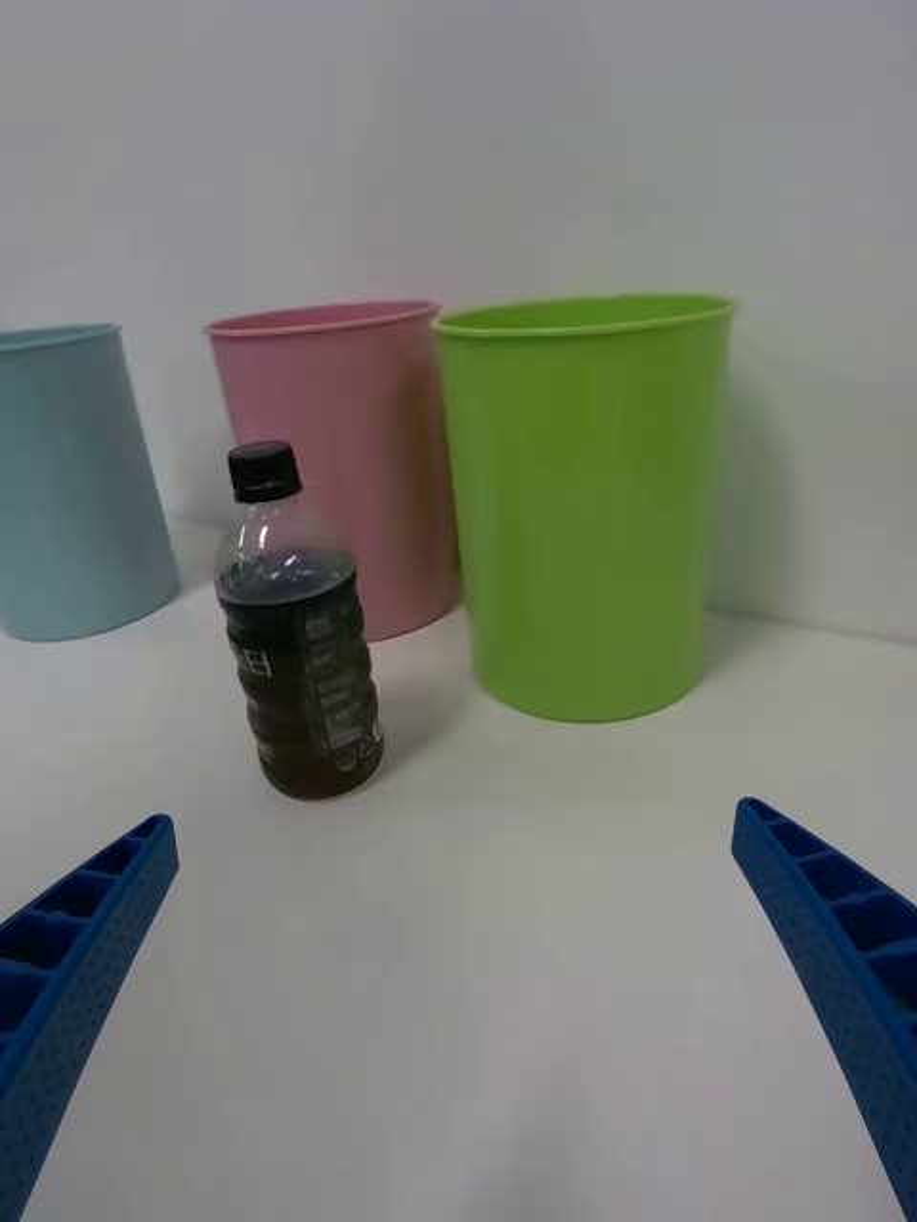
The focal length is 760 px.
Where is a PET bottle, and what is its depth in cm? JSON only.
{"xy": [302, 634], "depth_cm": 35.3}
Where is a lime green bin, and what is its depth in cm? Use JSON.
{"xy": [587, 506], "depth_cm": 37.9}
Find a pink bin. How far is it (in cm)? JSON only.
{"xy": [348, 461], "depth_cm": 49.2}
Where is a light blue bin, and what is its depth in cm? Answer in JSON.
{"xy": [69, 476], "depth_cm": 55.0}
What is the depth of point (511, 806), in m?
0.383
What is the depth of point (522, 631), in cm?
42.8
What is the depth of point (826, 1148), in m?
0.231
